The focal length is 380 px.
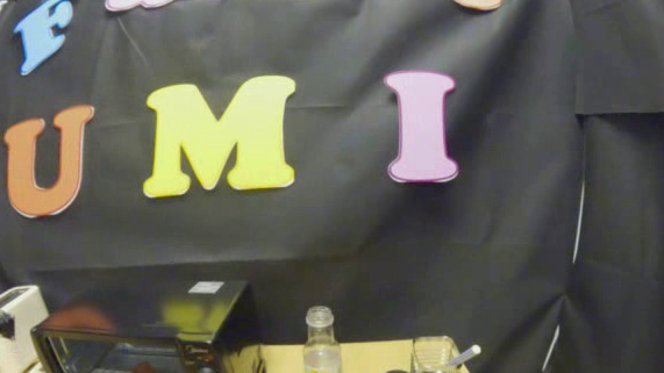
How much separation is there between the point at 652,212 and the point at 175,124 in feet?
3.54

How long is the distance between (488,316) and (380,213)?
0.41m

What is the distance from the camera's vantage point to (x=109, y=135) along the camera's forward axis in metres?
0.82

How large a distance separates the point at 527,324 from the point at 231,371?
0.77m

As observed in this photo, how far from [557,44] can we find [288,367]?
1.10 metres

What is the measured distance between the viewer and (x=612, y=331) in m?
0.61

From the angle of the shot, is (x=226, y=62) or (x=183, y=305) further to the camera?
(x=226, y=62)

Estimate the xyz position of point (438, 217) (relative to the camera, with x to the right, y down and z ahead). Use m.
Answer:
(0.245, 0.077, 0.831)

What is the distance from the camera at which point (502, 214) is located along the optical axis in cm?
82.7

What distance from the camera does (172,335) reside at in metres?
0.41

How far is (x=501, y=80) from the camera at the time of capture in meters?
0.83

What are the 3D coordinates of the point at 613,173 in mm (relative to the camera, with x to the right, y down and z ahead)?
(630, -81, 685)

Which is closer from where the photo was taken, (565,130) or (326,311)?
(326,311)

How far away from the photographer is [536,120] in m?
0.82

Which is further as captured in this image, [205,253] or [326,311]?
[205,253]

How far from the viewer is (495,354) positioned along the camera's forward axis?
0.82 metres

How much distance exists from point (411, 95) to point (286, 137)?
0.978ft

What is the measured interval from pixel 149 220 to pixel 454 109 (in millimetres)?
766

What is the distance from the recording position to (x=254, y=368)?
1.718ft

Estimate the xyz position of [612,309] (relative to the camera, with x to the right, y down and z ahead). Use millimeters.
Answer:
(637, 276, 628)

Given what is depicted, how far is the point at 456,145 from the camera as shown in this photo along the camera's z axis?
2.723 ft
